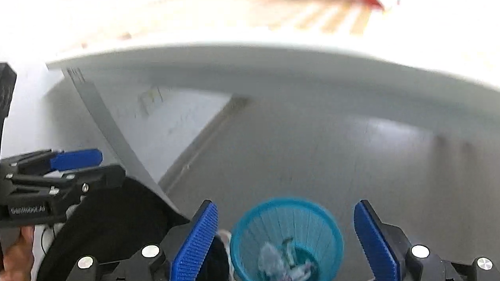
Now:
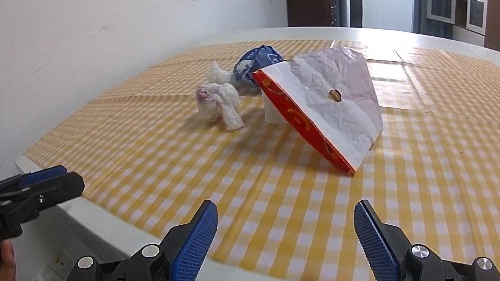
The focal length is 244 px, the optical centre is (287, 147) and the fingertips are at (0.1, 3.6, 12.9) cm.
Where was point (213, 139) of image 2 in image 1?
[260, 0]
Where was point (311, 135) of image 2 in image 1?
out of view
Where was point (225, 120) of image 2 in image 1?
out of view
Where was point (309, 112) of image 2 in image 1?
out of view
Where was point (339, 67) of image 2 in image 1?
out of view
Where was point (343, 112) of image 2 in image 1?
out of view
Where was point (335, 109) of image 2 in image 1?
out of view
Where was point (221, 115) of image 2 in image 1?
out of view
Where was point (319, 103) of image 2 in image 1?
out of view
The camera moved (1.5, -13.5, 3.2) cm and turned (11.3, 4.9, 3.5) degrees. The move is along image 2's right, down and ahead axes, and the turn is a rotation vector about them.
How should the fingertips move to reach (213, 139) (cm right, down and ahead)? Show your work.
Same point in image 1: (260, 0)
Lens distortion: too large to triangulate
Estimated depth: about 29.8 cm
Right of the camera: about -9.3 cm
Down from the camera: about -1.0 cm
From the fingertips = (right, down, depth) - fingertips = (-9.3, -1.0, 29.8) - (0.1, 3.6, 12.9) = (-9.4, -4.6, 16.9) cm
Is that point where the fingertips would close? no
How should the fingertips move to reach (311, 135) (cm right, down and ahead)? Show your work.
Same point in image 1: out of view, so can't triangulate
Estimated depth: about 23.4 cm
Right of the camera = (x - centre x) * depth / focal length = (311 - 287) * 23.4 / 244 = 2.3 cm
Down from the camera = (y - centre y) * depth / focal length = (135 - 147) * 23.4 / 244 = -1.2 cm
From the fingertips = (right, down, depth) - fingertips = (2.3, -1.2, 23.4) - (0.1, 3.6, 12.9) = (2.2, -4.8, 10.5) cm
Is that point where the fingertips would close? no
